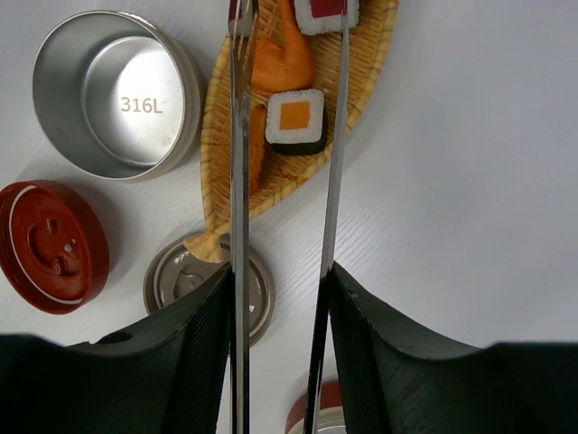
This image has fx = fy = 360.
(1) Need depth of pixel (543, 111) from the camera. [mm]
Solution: about 264 millimeters
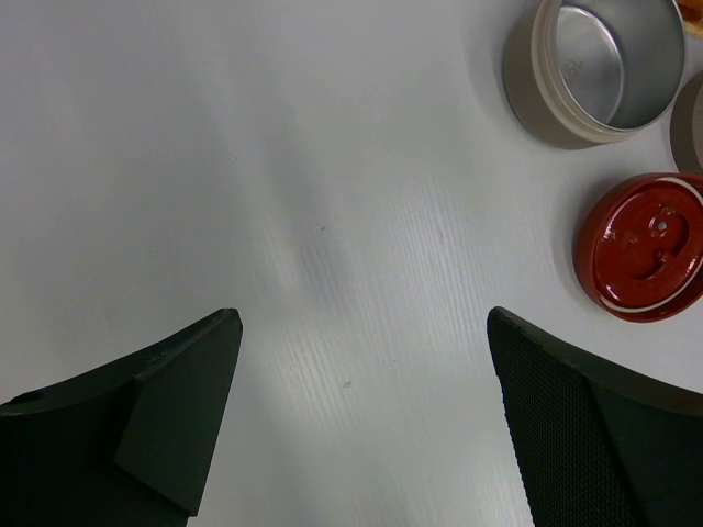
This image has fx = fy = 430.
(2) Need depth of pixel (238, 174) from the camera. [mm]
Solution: about 268 millimeters
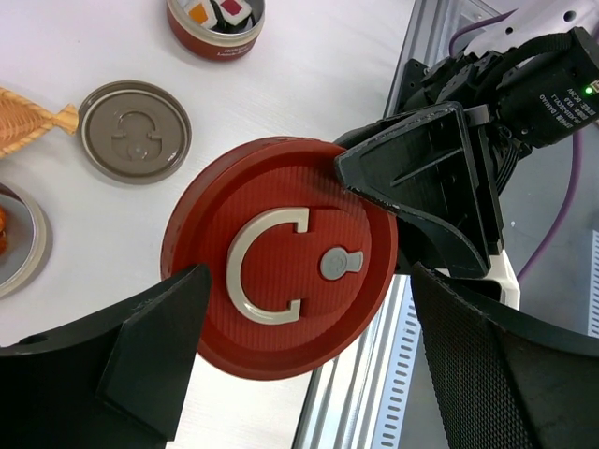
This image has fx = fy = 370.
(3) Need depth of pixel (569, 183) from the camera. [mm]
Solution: about 677 millimeters
